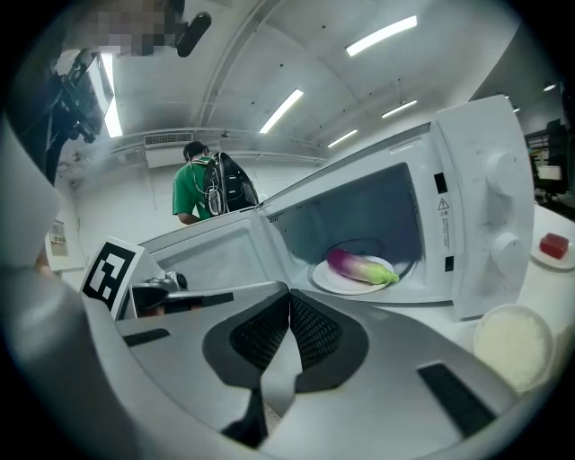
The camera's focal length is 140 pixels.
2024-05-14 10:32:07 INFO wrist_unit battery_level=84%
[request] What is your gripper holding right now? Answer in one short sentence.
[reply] My gripper isn't holding anything.
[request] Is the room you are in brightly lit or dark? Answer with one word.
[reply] Bright
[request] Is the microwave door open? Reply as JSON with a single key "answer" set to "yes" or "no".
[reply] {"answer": "yes"}
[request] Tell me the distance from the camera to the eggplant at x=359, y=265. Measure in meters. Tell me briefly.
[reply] 0.19 m.
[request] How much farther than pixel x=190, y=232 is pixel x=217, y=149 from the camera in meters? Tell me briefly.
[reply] 2.43 m, approximately.
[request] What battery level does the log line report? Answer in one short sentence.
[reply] The log reports a battery level of 84%.
